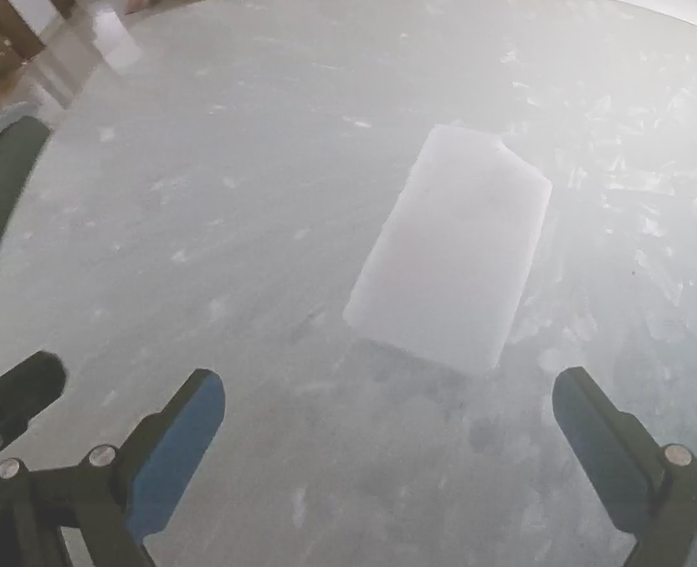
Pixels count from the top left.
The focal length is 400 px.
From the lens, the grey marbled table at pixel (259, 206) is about one hundred ninety-five millimetres away.
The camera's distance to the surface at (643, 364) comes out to one hundred twenty-eight millimetres.
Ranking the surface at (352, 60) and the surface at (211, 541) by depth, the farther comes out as the surface at (352, 60).
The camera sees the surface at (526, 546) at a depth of one hundred nineteen millimetres.
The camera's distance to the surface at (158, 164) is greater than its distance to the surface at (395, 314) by eighty-three millimetres.
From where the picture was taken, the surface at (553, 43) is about one hundred eighty-nine millimetres away.
